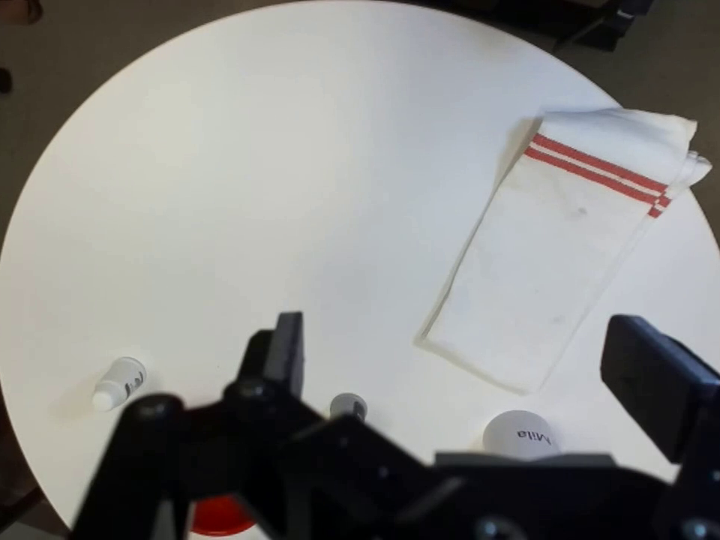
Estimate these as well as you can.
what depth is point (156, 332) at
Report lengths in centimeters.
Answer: About 68.8 centimeters.
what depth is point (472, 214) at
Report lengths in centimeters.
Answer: About 60.5 centimeters.
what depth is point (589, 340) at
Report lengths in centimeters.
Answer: About 62.0 centimeters.
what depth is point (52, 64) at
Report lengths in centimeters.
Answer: About 140.2 centimeters.
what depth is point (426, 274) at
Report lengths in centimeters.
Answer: About 63.0 centimeters.
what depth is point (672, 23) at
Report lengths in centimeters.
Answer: About 118.1 centimeters.
